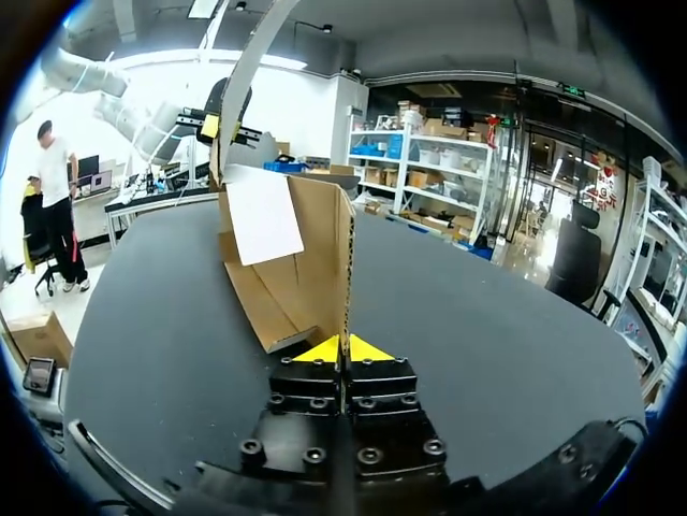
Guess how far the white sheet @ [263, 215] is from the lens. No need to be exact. About 0.11 m
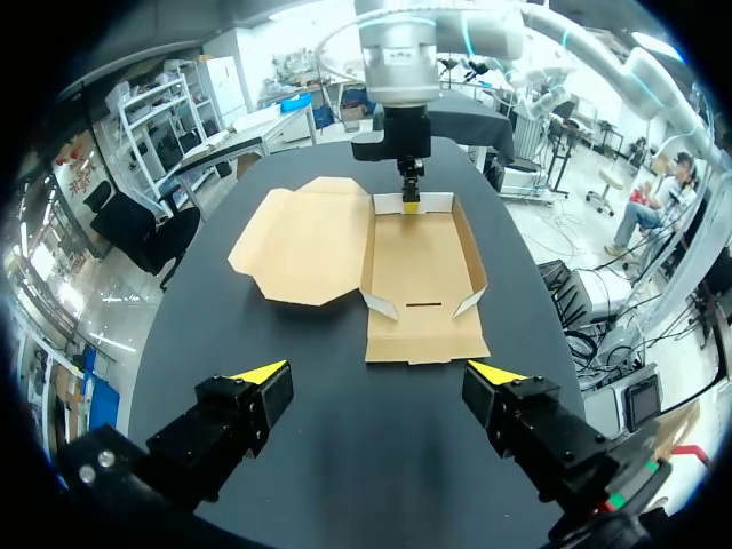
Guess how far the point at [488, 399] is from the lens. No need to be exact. About 0.08 m
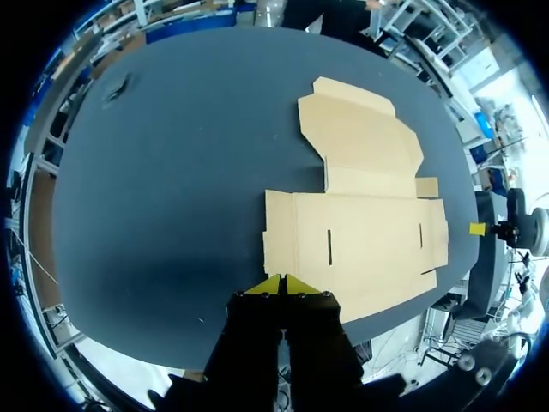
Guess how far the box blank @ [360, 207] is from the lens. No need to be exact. About 0.24 m
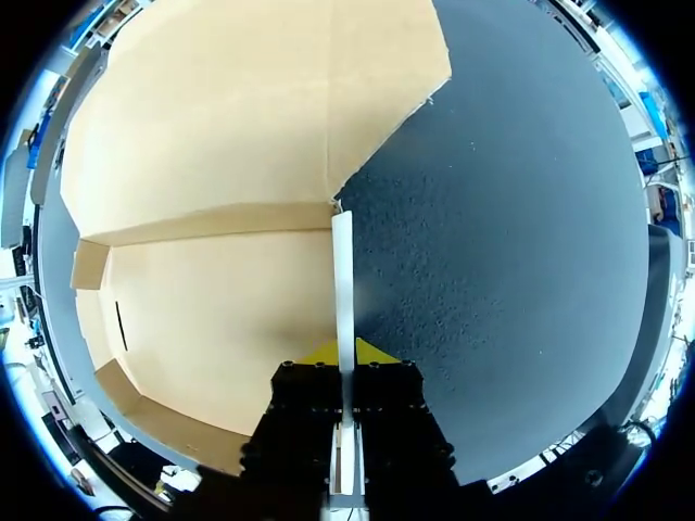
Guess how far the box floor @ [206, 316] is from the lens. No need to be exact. About 0.11 m
